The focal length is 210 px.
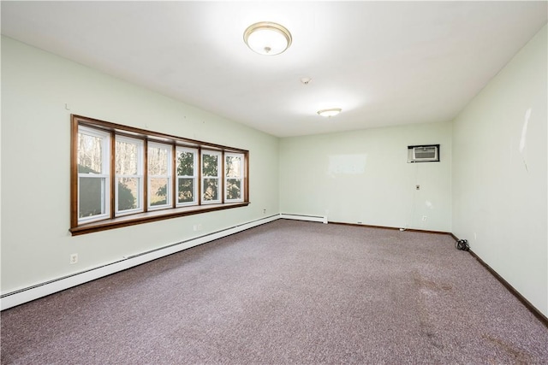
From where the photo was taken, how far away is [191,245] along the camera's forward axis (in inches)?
151

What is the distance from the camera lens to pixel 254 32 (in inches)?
72.2

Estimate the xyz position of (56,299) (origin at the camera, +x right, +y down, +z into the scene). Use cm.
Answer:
(-221, 119, 218)

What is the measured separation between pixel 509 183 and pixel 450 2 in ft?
6.79

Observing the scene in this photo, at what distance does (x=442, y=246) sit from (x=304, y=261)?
8.92 ft

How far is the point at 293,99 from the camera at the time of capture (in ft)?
11.7

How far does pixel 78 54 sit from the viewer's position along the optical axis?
233 cm

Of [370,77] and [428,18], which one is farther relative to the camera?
[370,77]

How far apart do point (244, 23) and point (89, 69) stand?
214 centimetres

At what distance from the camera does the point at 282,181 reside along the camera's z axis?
677 centimetres

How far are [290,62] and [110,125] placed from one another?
2419mm

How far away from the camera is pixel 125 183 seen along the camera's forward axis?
3357 millimetres

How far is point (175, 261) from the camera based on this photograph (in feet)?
10.4

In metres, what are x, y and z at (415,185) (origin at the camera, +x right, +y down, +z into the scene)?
(3.36, 0.08, 5.07)

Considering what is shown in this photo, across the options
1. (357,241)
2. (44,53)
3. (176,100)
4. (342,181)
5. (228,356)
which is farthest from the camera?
(342,181)

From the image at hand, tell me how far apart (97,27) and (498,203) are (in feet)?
15.4

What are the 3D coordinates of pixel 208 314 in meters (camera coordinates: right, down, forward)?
(-0.59, 1.20, 1.94)

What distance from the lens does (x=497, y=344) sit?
1600 mm

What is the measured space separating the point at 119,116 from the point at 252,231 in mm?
3405

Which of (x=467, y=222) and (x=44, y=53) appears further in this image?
(x=467, y=222)

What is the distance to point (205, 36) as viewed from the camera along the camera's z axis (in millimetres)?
1991

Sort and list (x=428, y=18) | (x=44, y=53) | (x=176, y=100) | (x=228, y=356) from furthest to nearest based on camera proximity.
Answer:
(x=176, y=100), (x=44, y=53), (x=428, y=18), (x=228, y=356)

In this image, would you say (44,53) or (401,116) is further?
(401,116)
